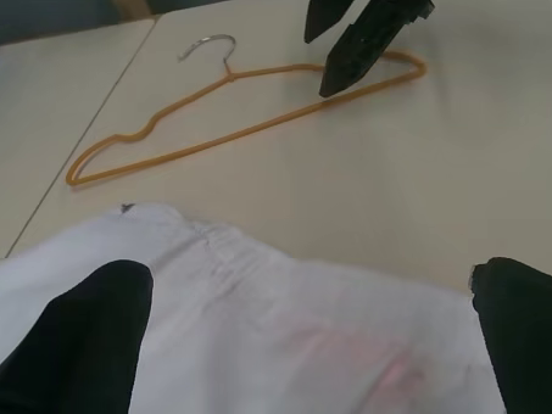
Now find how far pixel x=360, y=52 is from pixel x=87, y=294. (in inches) Roughly 10.5 inches.
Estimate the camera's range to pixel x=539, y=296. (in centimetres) Roughly 7.9 centimetres.
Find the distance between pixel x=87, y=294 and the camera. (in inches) Roughly 3.1 inches.
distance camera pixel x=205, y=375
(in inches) Roughly 7.6 inches.
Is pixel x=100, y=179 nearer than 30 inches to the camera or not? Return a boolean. True
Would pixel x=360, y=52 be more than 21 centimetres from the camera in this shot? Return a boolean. True
